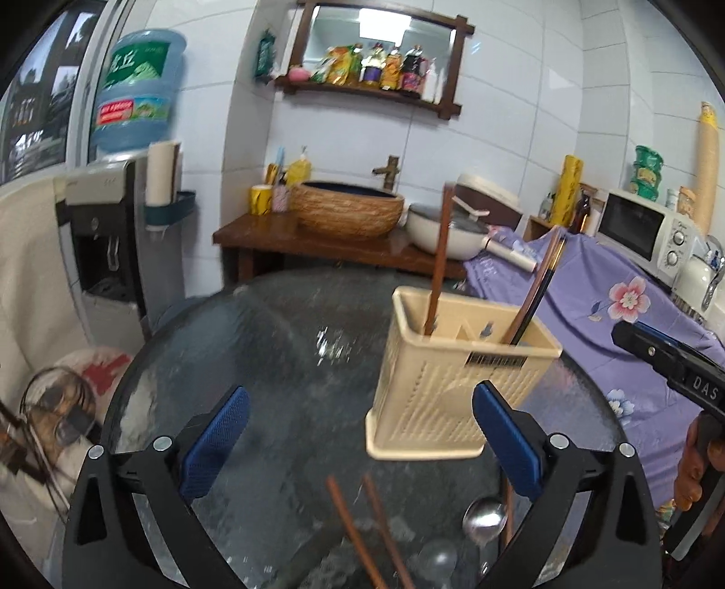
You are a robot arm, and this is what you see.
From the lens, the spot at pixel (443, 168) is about 1088 millimeters away.
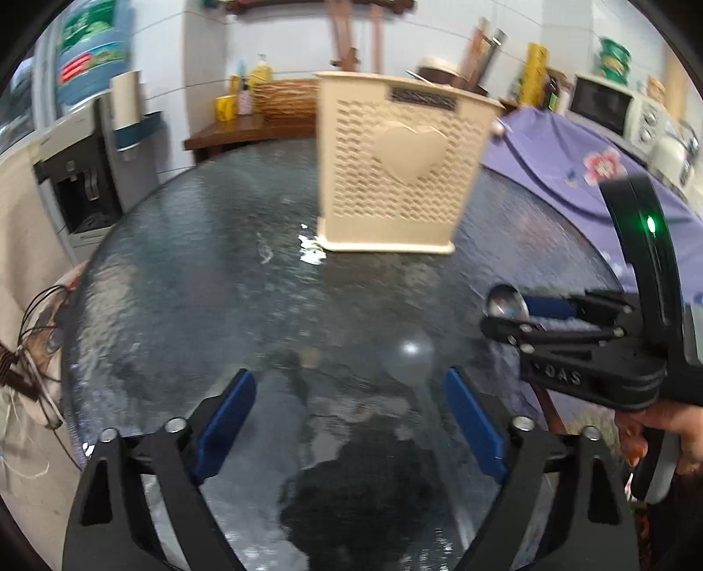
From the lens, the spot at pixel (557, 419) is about 129 millimeters away.
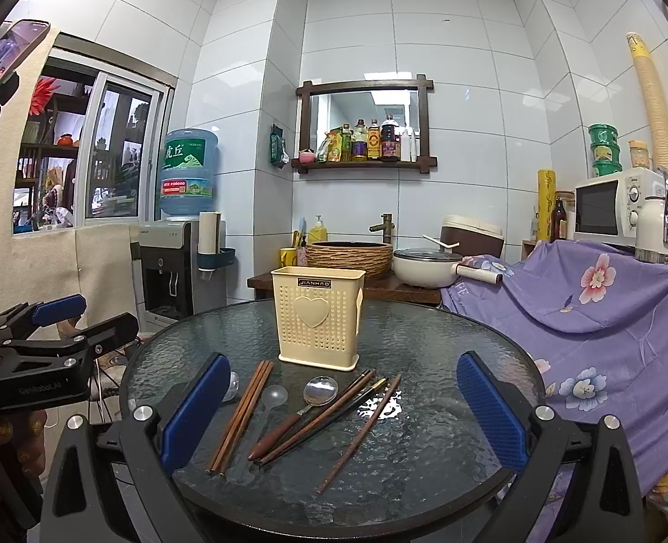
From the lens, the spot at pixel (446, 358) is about 477 millimeters away.
